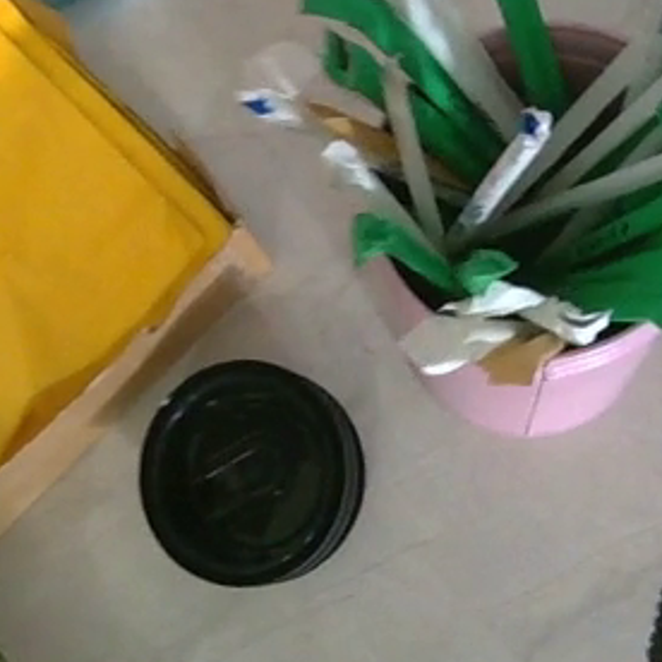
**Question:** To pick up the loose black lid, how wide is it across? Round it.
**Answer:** 9 cm

